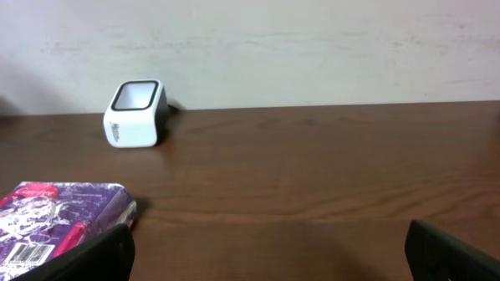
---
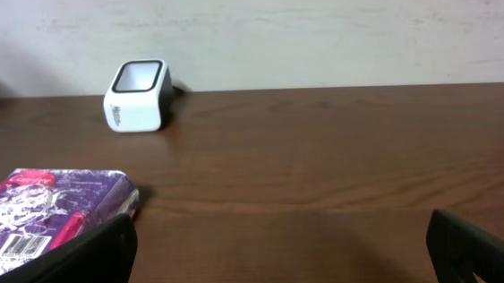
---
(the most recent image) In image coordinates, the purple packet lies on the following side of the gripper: left.
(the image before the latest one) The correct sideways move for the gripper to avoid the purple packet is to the right.
